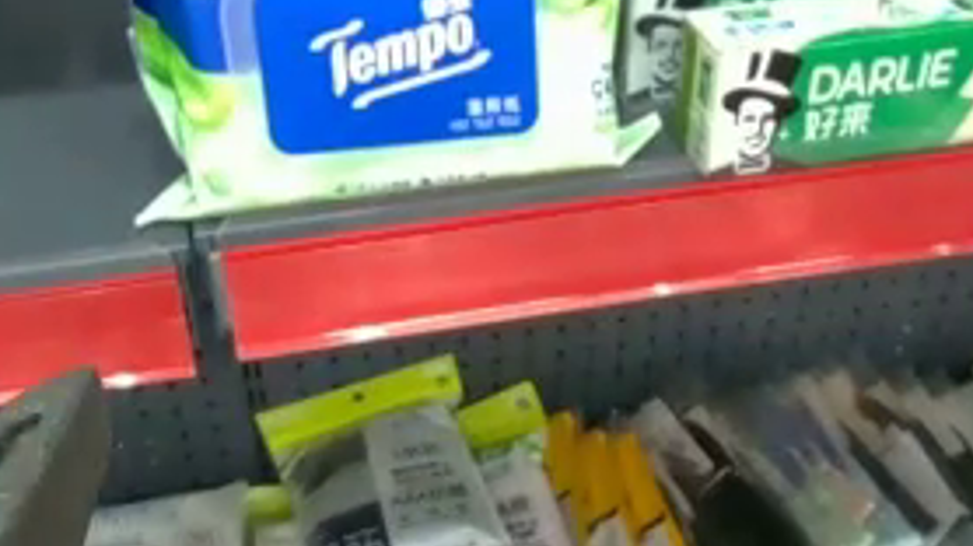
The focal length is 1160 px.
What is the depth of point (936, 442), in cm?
85.5
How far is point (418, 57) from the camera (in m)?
0.40
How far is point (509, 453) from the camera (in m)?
0.82
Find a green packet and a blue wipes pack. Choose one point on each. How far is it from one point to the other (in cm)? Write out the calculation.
Green packet: pixel (859, 75), depth ≈ 41.4 cm
Blue wipes pack: pixel (376, 29), depth ≈ 39.0 cm
Offset in the image plane ≈ 17.2 cm
Depth offset = 41.4 - 39.0 = 2.4 cm
Straight-line distance = sqrt(offset in the image plane^2 + depth offset^2) = sqrt(17.2^2 + 2.4^2) = 17.4 cm
